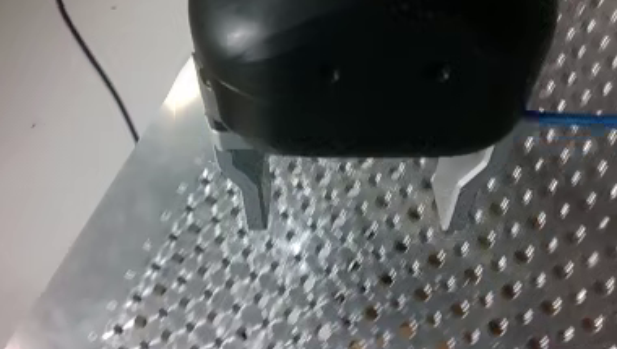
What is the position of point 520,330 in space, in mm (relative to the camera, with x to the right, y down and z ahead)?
(109, 80, 251)

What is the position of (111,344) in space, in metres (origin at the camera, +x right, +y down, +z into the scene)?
(-0.115, 0.099, 0.288)

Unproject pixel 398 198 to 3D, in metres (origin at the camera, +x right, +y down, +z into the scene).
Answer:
(0.053, 0.014, 0.288)

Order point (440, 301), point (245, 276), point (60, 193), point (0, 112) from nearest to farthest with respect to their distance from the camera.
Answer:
point (440, 301), point (245, 276), point (60, 193), point (0, 112)

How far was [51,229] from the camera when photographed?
106.3 centimetres

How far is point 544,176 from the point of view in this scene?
27.7cm

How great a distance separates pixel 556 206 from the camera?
0.885 feet

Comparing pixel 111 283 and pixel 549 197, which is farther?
pixel 111 283

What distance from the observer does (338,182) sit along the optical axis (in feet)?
0.99

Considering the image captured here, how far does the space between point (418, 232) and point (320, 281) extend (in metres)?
0.06

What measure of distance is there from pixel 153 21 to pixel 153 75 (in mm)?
164

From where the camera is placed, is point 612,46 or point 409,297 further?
point 612,46

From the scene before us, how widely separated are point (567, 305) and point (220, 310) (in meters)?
0.19

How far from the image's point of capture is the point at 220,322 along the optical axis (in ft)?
0.92

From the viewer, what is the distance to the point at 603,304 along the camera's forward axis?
0.813ft

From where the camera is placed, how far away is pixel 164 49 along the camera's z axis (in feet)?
4.06

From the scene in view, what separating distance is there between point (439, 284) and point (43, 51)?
4.206 feet

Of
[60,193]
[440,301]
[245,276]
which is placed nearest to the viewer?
[440,301]

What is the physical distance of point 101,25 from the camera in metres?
1.29

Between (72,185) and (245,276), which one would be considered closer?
(245,276)

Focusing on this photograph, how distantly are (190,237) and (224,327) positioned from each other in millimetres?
60

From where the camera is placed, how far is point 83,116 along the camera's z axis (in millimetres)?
1145

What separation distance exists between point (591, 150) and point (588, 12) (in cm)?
9.6
